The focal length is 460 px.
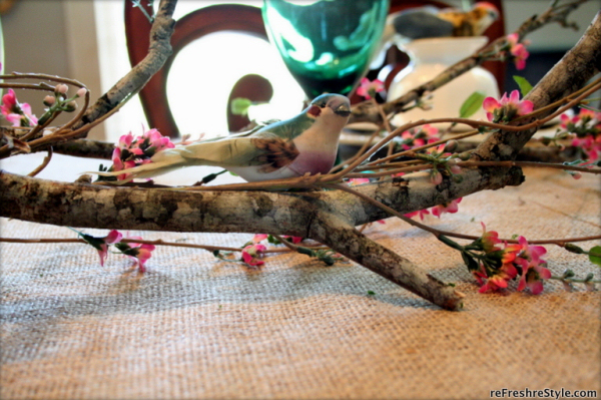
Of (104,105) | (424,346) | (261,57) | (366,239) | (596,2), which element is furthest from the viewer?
(596,2)

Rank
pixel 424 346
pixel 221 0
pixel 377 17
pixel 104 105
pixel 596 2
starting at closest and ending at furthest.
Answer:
pixel 424 346 < pixel 104 105 < pixel 377 17 < pixel 221 0 < pixel 596 2

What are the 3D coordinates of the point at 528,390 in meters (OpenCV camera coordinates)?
(0.11, 0.09, 0.22)

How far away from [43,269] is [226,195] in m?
0.19

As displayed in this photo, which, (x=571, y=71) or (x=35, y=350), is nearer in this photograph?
(x=35, y=350)

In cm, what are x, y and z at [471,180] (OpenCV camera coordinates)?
(13, -1, 36)

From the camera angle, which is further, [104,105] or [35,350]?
[104,105]

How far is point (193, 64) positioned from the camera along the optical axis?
3.30 feet

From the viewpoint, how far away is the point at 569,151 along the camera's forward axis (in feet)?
2.26

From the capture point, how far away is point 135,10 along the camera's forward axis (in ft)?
2.74

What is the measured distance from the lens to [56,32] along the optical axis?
177cm

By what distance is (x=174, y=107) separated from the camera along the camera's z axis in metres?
0.93

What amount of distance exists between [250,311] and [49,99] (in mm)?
210

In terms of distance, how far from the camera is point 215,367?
0.24 m

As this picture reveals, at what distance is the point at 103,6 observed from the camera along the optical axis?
1774 mm

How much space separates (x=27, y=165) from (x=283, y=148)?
0.65m

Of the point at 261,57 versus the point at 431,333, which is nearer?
the point at 431,333

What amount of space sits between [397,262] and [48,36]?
191 cm

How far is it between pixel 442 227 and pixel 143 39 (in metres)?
0.64

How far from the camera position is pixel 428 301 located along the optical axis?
32 centimetres

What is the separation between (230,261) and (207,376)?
0.18m

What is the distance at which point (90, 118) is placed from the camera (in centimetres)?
38

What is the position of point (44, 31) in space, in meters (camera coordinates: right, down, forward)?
(-0.98, -0.64, 1.77)
